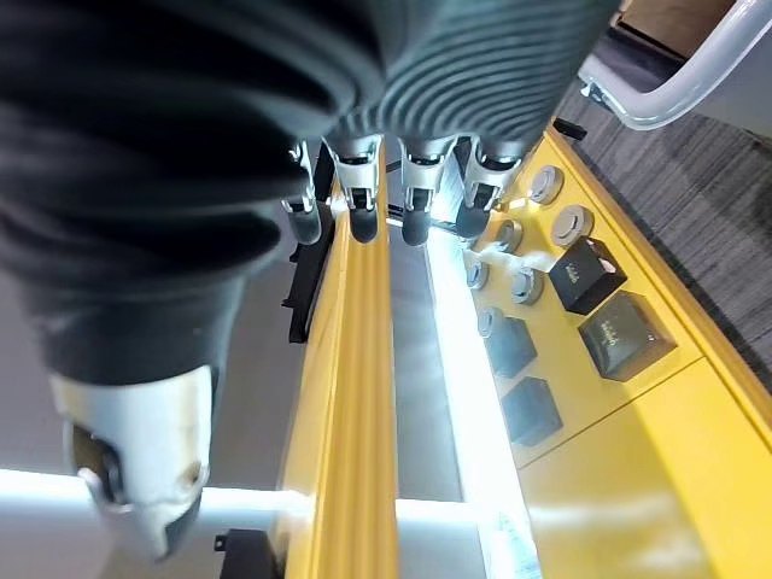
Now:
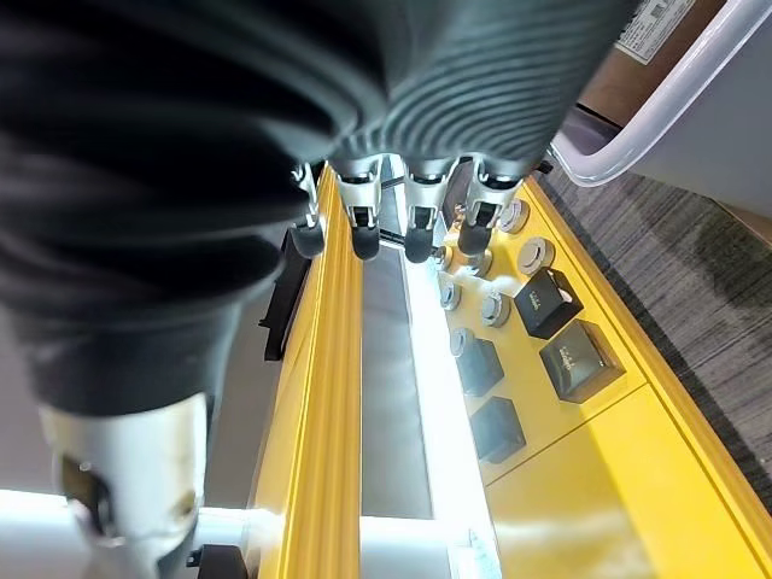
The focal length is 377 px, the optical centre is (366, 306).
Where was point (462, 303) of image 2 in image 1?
[490, 281]
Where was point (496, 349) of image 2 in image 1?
[528, 327]
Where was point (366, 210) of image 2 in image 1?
moved
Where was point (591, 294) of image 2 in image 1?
[637, 264]
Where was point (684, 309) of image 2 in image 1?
[739, 278]
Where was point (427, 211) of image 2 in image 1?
moved
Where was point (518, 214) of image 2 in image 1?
[551, 182]
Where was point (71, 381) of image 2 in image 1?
on the gripper
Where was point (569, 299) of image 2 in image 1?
[612, 270]
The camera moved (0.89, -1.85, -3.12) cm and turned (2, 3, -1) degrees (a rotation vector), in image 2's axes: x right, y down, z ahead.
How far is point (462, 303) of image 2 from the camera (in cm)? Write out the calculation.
Same point in image 1: (490, 281)
Lens distortion: small
Corrected for the turn = (490, 281) rotated by (-2, -3, 1) degrees = (469, 296)
Shift in x = 469 - 462 = 7 px, too small to triangulate
Depth by eye ≈ 99.9 cm
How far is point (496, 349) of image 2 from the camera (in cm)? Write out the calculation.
Same point in image 1: (528, 327)
Lens distortion: small
Corrected for the turn = (528, 327) rotated by (-2, -3, 1) degrees = (505, 342)
Shift in x = 505 - 496 = 9 px, too small to triangulate
Depth by eye ≈ 83.7 cm
